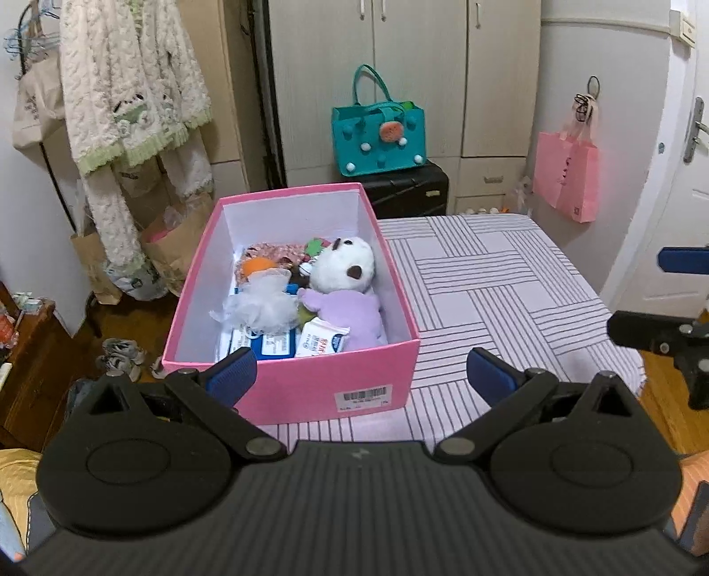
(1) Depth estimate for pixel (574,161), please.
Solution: 90.2 cm.
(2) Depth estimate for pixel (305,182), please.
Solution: 120.2 cm.
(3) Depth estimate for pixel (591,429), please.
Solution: 5.5 cm.
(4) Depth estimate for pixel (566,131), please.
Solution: 93.9 cm.
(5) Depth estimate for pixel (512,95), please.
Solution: 108.9 cm.
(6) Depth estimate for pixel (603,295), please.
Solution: 93.0 cm.
